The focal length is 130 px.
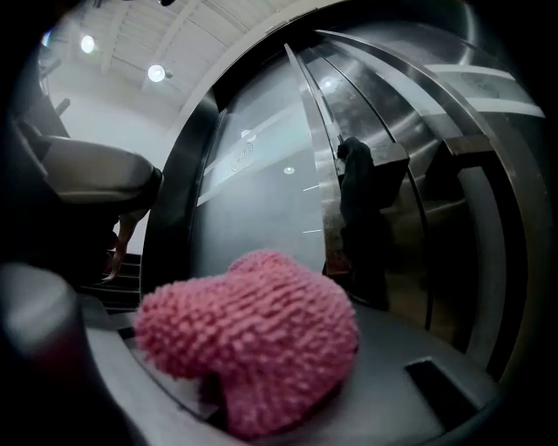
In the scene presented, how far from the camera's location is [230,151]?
540mm

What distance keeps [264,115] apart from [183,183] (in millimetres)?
600

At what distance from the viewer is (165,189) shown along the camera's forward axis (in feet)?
1.910

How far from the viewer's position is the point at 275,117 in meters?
0.392

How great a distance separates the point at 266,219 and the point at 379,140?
0.297 meters

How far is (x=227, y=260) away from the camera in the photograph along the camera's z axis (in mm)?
405

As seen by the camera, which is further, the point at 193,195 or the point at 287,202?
the point at 193,195

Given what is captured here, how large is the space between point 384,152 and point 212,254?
57.1 cm

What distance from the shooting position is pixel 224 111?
83.7cm

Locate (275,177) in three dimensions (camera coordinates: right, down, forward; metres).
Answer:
(-0.006, -0.123, 0.331)

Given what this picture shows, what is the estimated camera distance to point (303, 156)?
0.285 m

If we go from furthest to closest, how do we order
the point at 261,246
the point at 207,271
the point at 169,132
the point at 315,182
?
the point at 169,132 → the point at 207,271 → the point at 261,246 → the point at 315,182

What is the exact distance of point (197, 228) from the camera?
0.591 m

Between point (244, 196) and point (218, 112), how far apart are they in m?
1.140

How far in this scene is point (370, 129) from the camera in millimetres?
190

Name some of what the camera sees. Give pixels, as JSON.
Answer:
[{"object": "glass", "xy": [261, 192]}, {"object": "cloth", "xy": [252, 334]}]

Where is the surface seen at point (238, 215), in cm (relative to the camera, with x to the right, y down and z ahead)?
(-12.7, -2.8, 40.6)

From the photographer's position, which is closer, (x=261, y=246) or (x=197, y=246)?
(x=261, y=246)
